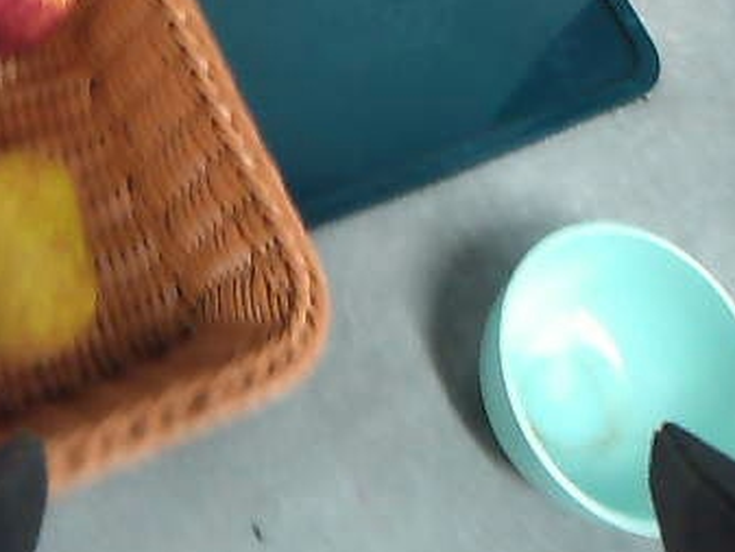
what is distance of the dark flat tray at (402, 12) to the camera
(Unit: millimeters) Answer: 474
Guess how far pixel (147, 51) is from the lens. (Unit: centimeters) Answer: 36.9
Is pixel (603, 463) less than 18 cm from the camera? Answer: No.
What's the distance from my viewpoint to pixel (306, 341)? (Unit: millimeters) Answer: 338
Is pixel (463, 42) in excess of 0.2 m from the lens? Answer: Yes.
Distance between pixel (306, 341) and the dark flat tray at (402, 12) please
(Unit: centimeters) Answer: 20.7
